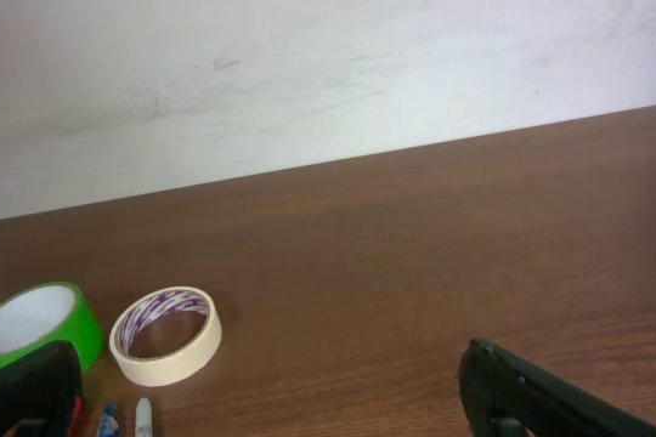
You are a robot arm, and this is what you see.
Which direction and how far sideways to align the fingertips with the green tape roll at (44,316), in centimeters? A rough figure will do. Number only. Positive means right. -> -21
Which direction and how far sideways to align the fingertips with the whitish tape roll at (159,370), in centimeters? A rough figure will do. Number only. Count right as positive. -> -9
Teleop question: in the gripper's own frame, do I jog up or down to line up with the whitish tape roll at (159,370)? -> down
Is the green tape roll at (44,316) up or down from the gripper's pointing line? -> down
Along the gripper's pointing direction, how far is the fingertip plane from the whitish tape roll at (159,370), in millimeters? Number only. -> 146
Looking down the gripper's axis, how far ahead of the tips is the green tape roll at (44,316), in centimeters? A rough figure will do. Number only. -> 21
